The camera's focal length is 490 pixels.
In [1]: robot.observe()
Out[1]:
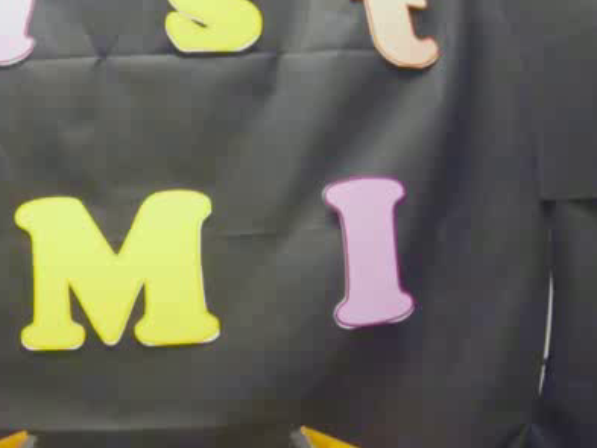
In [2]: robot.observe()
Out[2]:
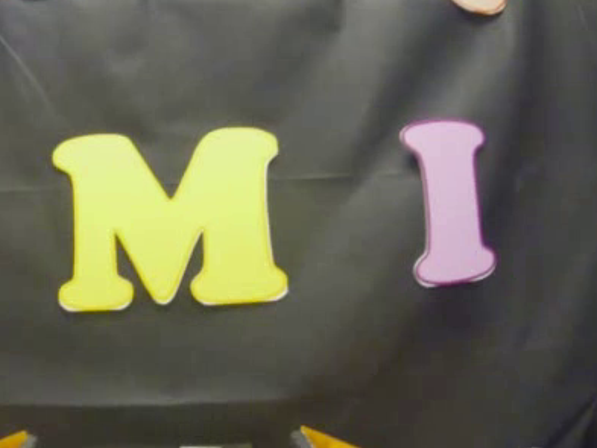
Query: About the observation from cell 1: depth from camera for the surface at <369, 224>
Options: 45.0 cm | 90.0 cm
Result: 90.0 cm
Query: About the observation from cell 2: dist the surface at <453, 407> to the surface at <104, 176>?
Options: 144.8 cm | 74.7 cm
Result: 74.7 cm
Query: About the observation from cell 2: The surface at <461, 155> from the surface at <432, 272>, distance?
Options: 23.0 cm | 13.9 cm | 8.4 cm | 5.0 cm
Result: 23.0 cm
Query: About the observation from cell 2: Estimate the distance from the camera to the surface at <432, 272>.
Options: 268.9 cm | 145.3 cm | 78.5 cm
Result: 78.5 cm
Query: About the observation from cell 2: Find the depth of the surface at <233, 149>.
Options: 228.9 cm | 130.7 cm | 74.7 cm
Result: 74.7 cm
